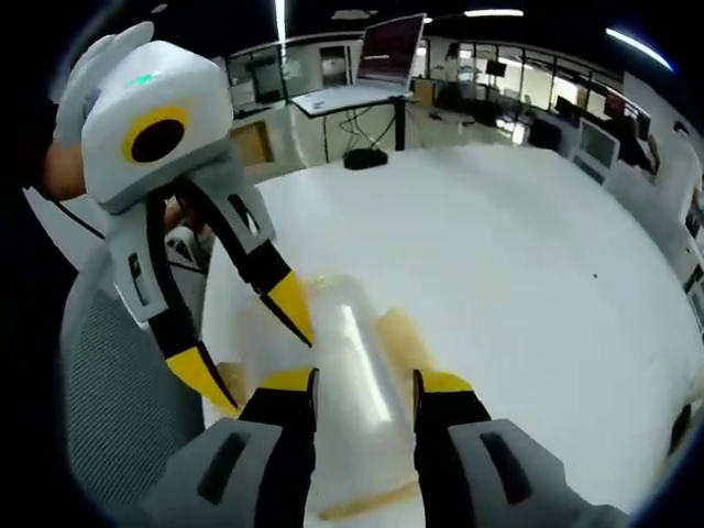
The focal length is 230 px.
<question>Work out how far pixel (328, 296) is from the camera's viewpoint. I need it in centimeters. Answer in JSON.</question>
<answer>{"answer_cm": 26.2}</answer>
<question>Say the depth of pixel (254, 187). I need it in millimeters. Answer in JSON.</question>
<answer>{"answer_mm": 115}</answer>
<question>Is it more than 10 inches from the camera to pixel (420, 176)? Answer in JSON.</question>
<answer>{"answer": true}</answer>
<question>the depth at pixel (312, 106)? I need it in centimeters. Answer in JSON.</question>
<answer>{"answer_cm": 45.5}</answer>
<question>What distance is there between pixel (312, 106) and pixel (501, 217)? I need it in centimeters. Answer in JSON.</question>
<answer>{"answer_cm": 48.0}</answer>
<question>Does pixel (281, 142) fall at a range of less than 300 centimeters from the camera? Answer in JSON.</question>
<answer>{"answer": true}</answer>
